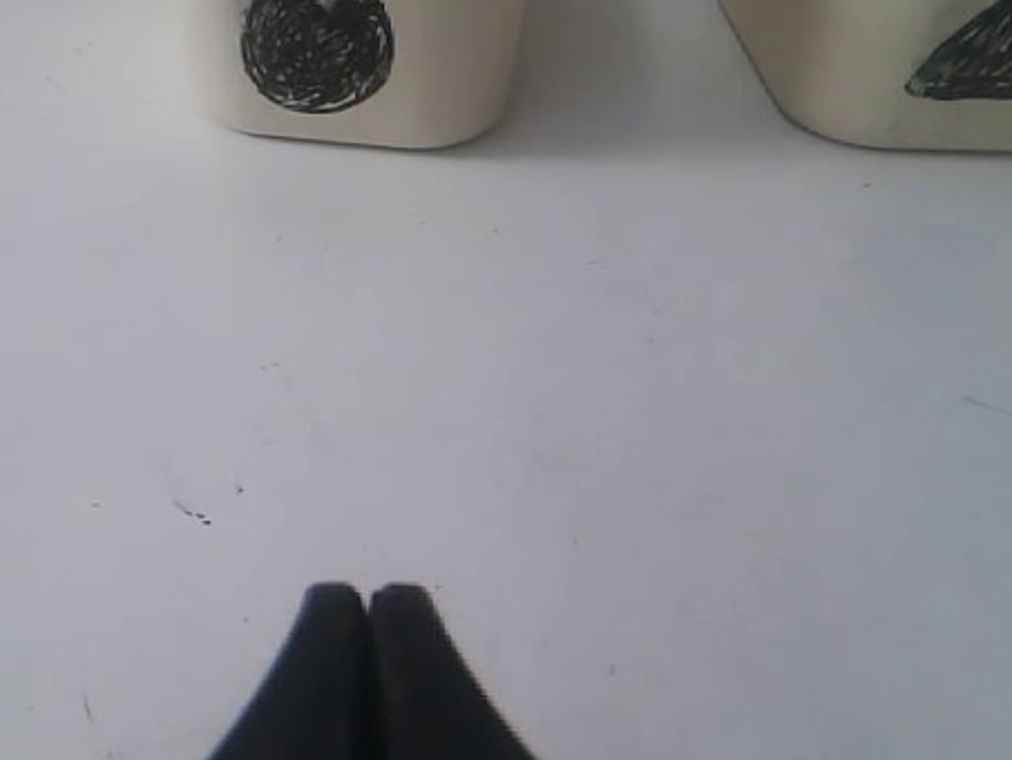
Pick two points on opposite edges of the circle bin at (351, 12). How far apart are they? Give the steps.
Physical size ≈ 14.7 cm
Edges: (182, 15), (521, 15)
Size in pixels = 521 − 182 = 339 px
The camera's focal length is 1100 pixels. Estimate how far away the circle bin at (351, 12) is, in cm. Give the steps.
Depth = focal length × physical size ÷ size in pixels = 1100 × 14.7 ÷ 339 = 47.7 cm
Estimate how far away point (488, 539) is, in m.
0.322
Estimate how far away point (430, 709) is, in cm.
8.9
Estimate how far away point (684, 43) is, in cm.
61.0
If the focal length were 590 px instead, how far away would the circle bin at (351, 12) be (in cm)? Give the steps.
Depth = focal length × physical size ÷ size in pixels = 590 × 14.7 ÷ 339 = 25.6 cm
